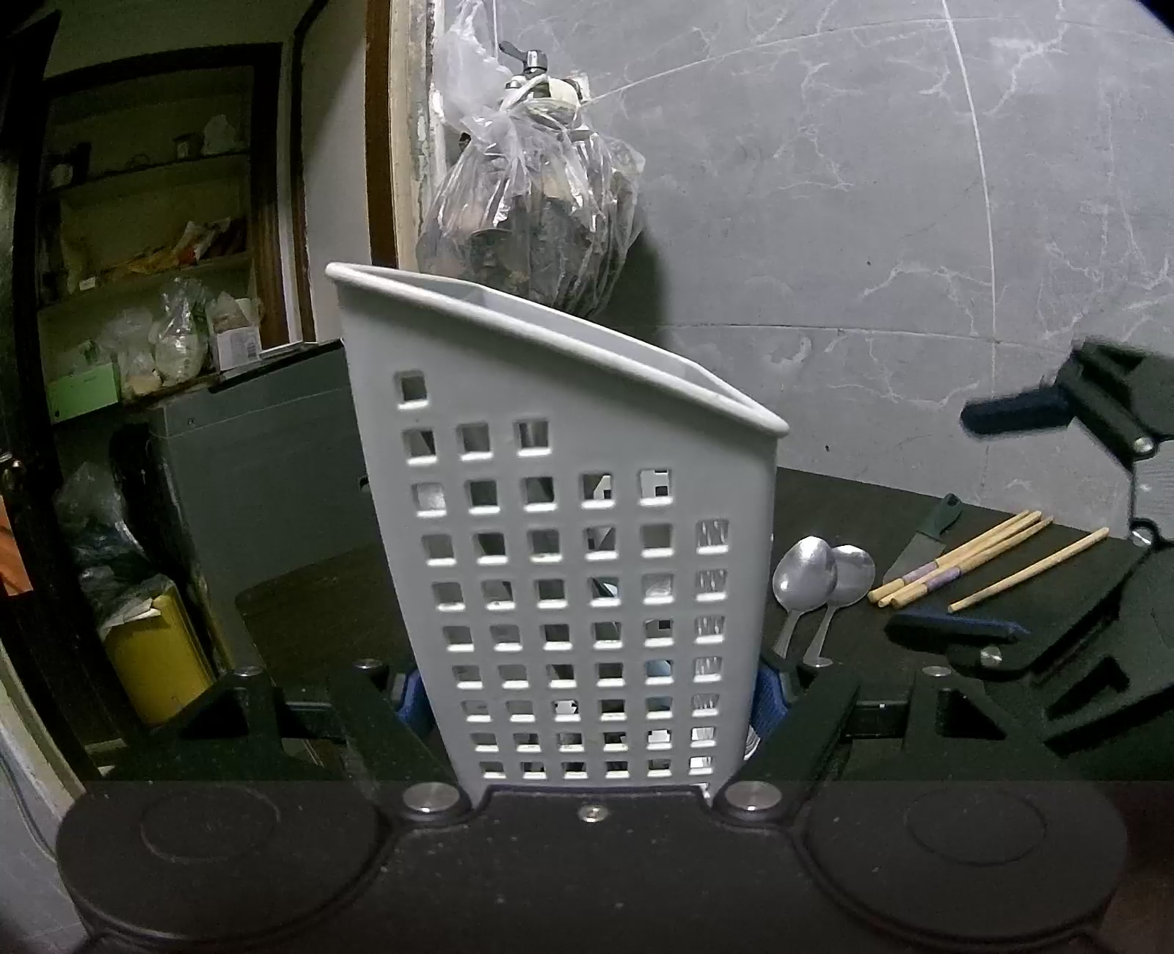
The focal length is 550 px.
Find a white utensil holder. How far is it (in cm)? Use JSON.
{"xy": [573, 557], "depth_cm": 9.1}
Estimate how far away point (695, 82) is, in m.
0.448
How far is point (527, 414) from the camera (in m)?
0.081
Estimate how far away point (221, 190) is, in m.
1.255
